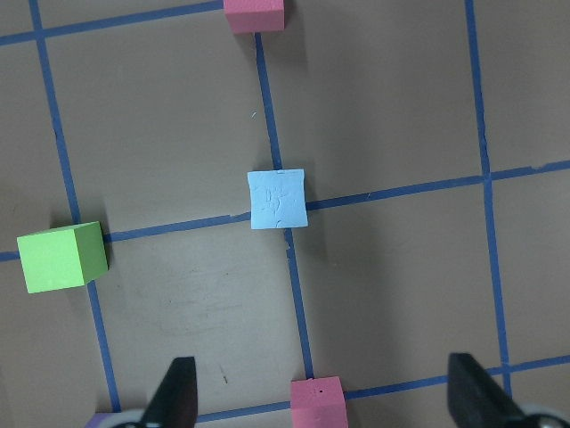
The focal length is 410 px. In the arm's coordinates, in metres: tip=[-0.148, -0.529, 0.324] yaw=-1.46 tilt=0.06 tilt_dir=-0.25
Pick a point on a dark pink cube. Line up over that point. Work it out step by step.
Dark pink cube: pixel (319, 402)
Where the gripper would land: (294, 248)
Error right in the image ≈ 0.023 m
Error up in the image ≈ -0.167 m
Image right, in the arm's axes = (cos(yaw), sin(yaw)) = (cos(-1.46), sin(-1.46)) = (0.111, -0.994)
Image up, in the arm's axes = (-sin(yaw), cos(yaw)) = (0.994, 0.111)
Move = error right × image right + error up × image up = 0.023 × (0.111, -0.994) + (-0.167) × (0.994, 0.111) = (-0.163, -0.041) m
Goal = tip + move = (-0.148, -0.529) + (-0.163, -0.041) = (-0.311, -0.570) m
Length of the move = √((-0.163)² + (-0.041)²) = 0.168 m
Lined up already (within 0.02 m)? 0.168 ≥ 0.02, so no
